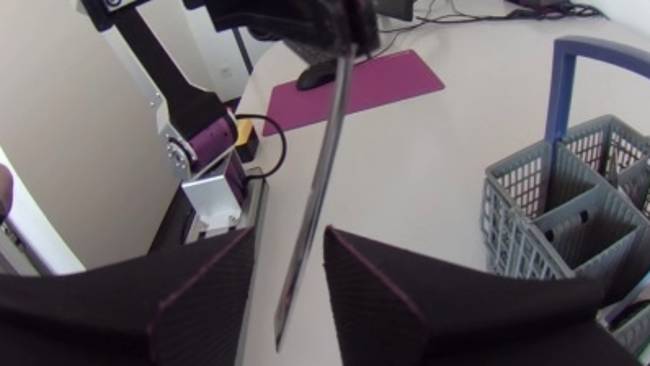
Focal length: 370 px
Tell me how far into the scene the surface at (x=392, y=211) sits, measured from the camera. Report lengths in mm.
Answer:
about 433 mm
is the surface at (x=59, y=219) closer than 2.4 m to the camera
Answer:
yes
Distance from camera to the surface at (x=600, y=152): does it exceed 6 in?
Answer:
yes
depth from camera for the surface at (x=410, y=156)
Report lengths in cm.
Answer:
about 50.9 cm
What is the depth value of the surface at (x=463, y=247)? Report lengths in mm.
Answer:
about 360 mm
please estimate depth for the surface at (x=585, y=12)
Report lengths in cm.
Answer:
about 72.9 cm
